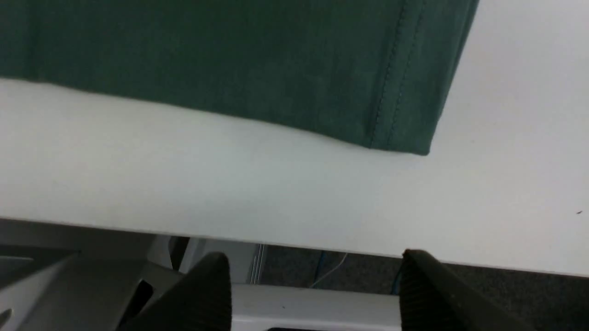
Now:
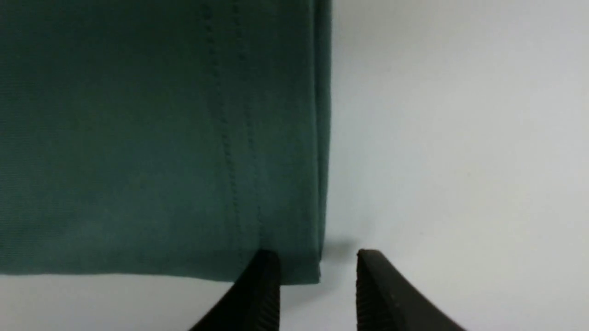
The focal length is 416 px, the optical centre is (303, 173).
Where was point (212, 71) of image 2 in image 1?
out of view
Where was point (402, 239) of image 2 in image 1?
[454, 145]
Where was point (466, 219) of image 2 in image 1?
[502, 136]
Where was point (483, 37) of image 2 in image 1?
out of view
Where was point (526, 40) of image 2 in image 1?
[567, 0]
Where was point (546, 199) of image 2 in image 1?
[558, 130]
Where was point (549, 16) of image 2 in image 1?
out of view
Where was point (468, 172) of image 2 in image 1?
[513, 94]
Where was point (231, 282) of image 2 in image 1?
on the gripper
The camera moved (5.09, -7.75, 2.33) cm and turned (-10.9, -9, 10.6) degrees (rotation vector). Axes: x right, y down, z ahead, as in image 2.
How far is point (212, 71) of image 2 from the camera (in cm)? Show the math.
Match in image 1: out of view, so can't triangulate
Depth ≈ 10.0 cm
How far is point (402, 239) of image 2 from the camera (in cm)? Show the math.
Match in image 1: (454, 145)
Lens distortion: small
Without the rotation = (454, 145) rotated by (10.9, 9, -10.6) degrees = (524, 21)
Shift in y = 21 − 239 = -218 px
Pixels from centre = 21 − 173 = -152 px
Depth = (focal length × move down − pixels from centre × move ahead) / shift = (416 × (-7.75) − (-152) × 2.33) / (-218) = (-3224 − (-354.16)) / (-218) = -2869.84 / (-218) = 13.2 cm
